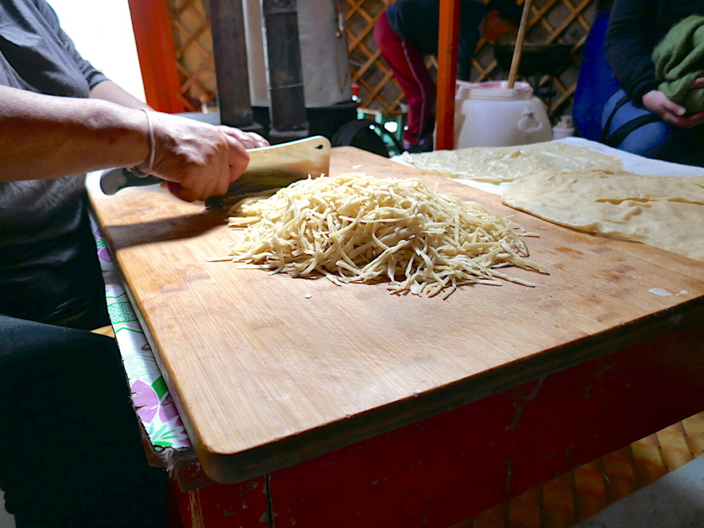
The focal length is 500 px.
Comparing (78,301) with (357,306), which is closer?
(357,306)

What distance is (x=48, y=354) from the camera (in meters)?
0.67

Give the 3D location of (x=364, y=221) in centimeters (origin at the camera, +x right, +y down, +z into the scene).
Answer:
(2, -6, 67)

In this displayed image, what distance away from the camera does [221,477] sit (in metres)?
0.36

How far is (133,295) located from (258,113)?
1392mm

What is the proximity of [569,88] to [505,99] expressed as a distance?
201 centimetres

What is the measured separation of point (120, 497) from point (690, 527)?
40.5 inches

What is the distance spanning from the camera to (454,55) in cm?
170

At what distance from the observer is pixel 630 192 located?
102 centimetres

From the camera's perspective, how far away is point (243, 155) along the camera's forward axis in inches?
34.1

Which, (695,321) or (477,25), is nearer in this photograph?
(695,321)

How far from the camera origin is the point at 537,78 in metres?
3.33

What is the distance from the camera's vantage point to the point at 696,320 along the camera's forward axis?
1.95ft

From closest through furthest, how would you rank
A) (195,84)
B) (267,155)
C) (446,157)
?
(267,155) < (446,157) < (195,84)

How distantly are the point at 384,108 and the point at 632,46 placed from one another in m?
3.35

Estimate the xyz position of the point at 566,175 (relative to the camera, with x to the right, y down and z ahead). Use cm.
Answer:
(51, -21, 117)

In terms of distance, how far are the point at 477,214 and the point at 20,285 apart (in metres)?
0.76

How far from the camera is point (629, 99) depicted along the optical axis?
1.55 metres

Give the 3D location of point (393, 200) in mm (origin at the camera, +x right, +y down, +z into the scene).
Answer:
(58, -89, 693)

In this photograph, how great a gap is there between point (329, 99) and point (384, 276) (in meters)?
1.42

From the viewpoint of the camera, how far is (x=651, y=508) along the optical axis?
0.99 m

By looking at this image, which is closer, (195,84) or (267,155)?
(267,155)

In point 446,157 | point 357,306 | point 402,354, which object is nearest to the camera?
point 402,354
